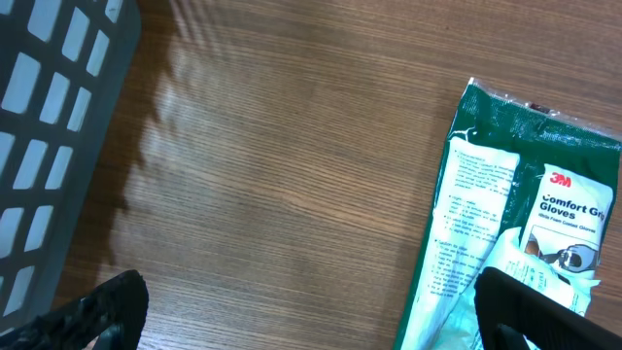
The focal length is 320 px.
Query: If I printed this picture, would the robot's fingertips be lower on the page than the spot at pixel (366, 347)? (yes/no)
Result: no
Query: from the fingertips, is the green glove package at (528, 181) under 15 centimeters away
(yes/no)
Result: no
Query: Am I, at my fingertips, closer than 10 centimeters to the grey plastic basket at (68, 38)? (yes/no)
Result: no
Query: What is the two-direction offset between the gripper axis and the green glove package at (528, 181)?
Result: 16.0 centimeters right, then 3.3 centimeters down
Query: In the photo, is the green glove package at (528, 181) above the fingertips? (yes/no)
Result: yes
